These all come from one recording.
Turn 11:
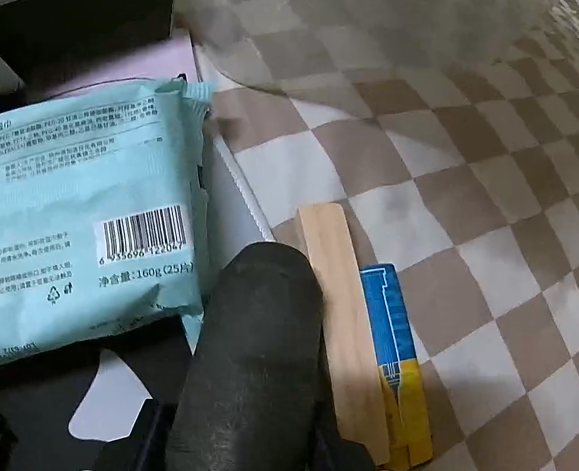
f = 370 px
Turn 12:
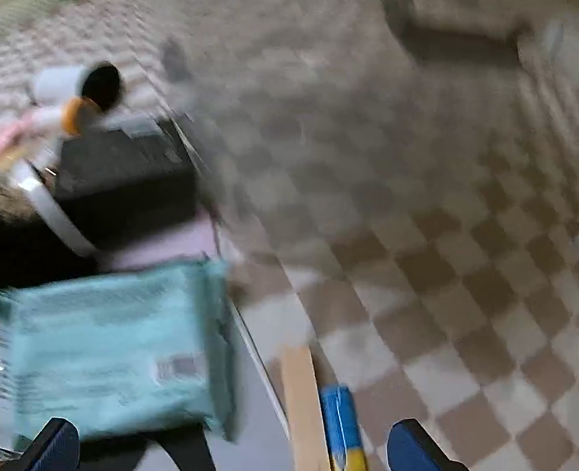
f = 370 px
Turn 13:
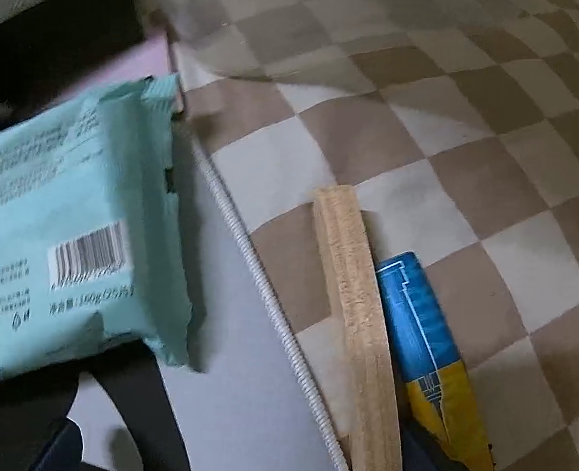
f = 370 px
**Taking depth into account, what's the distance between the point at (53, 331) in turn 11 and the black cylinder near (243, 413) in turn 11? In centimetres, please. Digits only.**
6.5

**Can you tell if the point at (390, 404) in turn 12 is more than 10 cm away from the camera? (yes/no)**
yes

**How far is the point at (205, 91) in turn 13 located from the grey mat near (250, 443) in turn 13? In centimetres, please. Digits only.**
14.0

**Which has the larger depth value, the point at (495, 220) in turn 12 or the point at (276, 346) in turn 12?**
point at (495, 220) in turn 12

